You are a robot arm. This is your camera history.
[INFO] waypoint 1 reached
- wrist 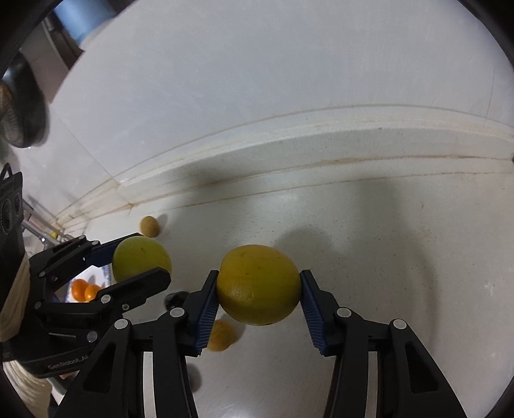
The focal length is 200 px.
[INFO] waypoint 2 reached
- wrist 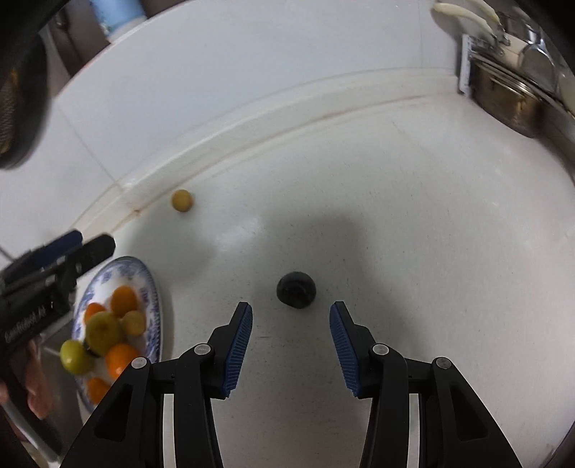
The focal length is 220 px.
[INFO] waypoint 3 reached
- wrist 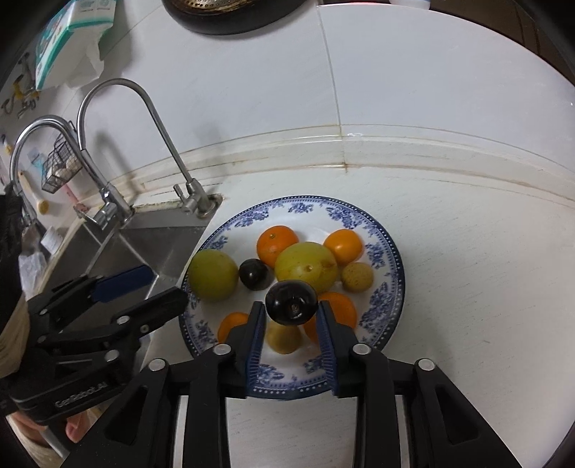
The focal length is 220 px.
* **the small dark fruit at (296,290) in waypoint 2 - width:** 3 centimeters
